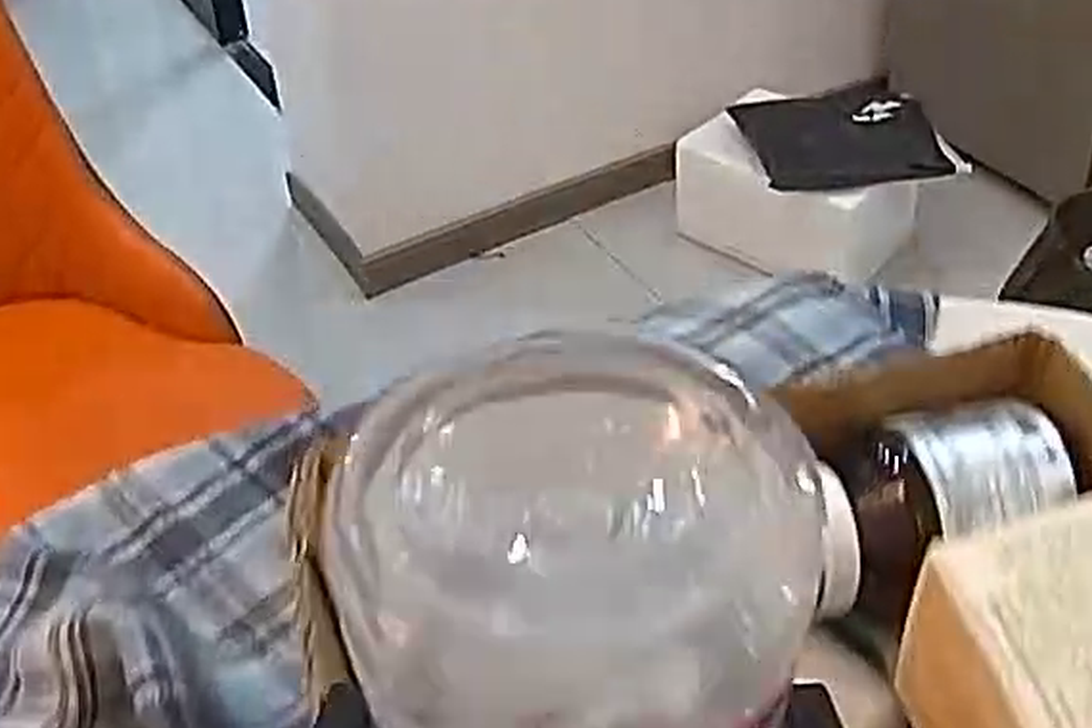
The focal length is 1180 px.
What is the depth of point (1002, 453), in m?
0.289
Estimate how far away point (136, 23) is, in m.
2.592
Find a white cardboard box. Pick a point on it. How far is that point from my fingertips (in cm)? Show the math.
Where the fingertips would meet: at (576, 716), depth ~ 13.1 cm
White cardboard box: at (838, 234), depth ~ 154.8 cm
Forward = object depth - fingertip depth = 154.8 - 13.1 = 141.7 cm
Right of the fingertips ~ 35.0 cm
Down from the fingertips ~ -27.0 cm
Distance = sqrt(forward**2 + right**2 + down**2) = sqrt(141.7**2 + 35.0**2 + (-27.0)**2) = 148.4 cm
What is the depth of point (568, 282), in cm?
173.5
